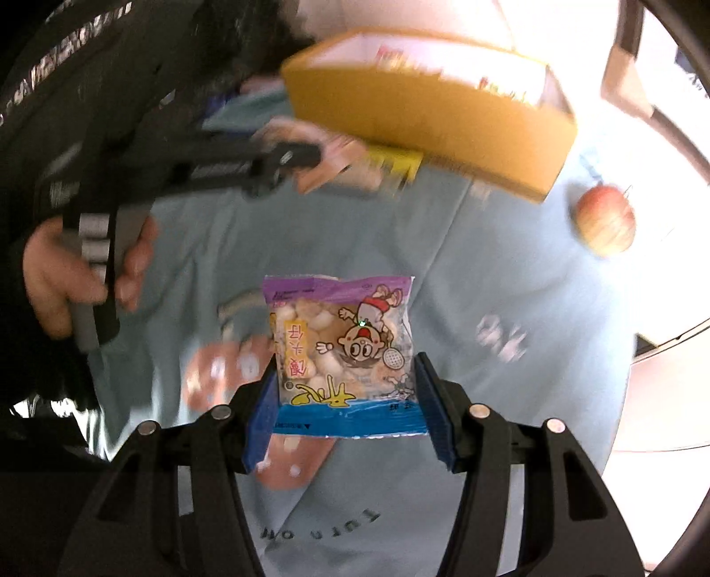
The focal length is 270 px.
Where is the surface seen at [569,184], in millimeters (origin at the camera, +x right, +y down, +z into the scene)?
(293, -142, 262)

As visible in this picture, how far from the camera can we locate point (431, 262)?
0.245 meters

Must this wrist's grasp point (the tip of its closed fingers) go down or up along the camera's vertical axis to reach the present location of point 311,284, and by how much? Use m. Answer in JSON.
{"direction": "up", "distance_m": 0.039}

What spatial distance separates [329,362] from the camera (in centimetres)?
11.6

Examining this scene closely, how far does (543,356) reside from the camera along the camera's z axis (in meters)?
0.193

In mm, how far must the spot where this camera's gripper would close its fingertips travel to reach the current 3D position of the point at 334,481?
126

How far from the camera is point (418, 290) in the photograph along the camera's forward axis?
23.6 centimetres

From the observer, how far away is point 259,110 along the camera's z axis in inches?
15.13

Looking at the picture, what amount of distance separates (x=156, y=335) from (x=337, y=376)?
24.7 cm

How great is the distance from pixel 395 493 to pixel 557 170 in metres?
0.328

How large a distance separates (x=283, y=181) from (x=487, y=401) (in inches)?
12.83

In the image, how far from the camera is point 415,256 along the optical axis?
0.250 meters

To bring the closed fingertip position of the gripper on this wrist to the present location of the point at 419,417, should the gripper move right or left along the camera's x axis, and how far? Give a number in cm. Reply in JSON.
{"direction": "right", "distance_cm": 2.8}

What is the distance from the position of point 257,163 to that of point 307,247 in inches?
6.10

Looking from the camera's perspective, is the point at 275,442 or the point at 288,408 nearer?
the point at 288,408

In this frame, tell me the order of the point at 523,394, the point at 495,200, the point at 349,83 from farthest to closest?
the point at 495,200 → the point at 349,83 → the point at 523,394

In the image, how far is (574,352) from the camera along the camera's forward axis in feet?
0.610

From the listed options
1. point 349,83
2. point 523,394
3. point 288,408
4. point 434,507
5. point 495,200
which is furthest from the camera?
point 495,200

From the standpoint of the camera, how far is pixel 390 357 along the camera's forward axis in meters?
0.117

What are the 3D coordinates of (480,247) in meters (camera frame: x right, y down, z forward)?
(0.125, -0.041, 0.245)

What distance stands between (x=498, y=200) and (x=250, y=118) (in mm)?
410

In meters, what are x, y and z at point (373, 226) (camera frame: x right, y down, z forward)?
(0.021, -0.064, 0.270)

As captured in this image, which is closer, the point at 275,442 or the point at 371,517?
the point at 371,517

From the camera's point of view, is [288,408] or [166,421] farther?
[166,421]

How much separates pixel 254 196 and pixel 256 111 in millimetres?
216

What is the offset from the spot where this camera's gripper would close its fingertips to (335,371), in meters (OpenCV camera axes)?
(-0.009, -0.001, -0.015)

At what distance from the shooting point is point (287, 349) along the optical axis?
121 mm
